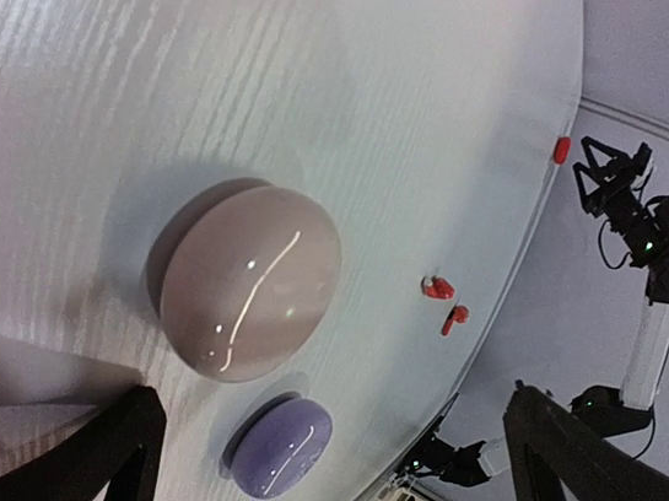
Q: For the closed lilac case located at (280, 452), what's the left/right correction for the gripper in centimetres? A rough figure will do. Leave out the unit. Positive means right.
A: -2
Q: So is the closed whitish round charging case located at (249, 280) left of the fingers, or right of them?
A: left
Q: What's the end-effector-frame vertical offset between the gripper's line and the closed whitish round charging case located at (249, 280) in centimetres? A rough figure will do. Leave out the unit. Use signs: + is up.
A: 4
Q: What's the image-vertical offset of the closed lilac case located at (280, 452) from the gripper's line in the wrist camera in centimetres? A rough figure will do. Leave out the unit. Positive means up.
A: -5
